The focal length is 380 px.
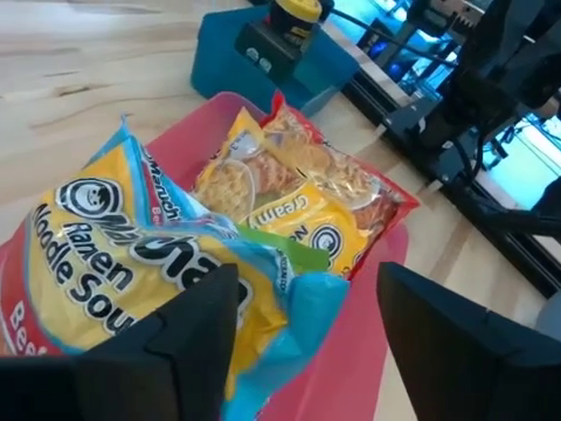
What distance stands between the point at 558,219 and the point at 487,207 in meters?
0.080

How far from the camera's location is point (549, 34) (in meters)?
0.252

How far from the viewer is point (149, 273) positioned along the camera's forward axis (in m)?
0.109

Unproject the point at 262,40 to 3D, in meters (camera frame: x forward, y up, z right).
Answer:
(0.353, 0.158, -0.017)

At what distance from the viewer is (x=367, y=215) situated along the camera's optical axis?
26.7 cm

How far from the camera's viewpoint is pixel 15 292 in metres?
0.116

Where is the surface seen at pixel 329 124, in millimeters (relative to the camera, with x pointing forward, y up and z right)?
(485, 110, 62)

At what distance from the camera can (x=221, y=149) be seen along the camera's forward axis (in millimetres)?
245

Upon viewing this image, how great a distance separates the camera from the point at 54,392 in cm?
3.5

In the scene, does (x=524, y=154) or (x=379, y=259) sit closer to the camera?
(x=379, y=259)

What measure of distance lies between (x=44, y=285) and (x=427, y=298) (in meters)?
0.106

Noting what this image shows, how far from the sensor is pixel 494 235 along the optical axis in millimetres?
509

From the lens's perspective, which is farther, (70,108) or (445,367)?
(70,108)

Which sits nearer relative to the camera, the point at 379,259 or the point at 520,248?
the point at 379,259

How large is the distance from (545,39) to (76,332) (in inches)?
12.34

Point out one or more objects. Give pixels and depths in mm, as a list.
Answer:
- yellow packet (300, 216): 238 mm
- pink tray (357, 322): 263 mm

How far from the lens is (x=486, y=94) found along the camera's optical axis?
446 millimetres
